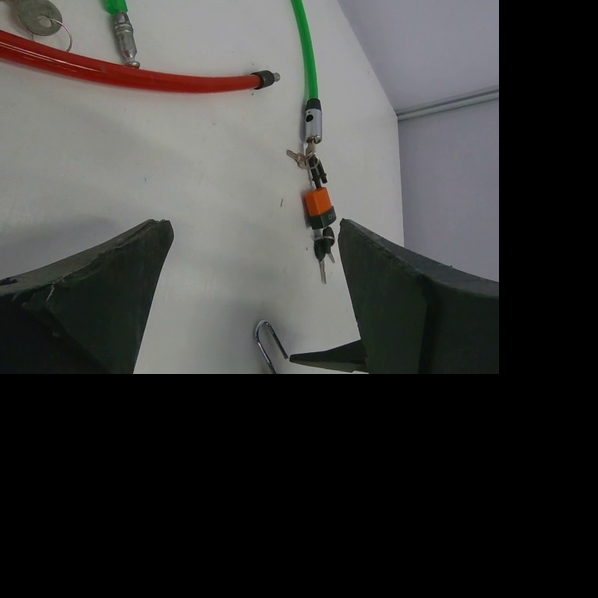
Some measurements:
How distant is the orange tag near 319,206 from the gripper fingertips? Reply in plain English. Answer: Right now, the orange tag near 319,206 is 214 mm from the gripper tips.
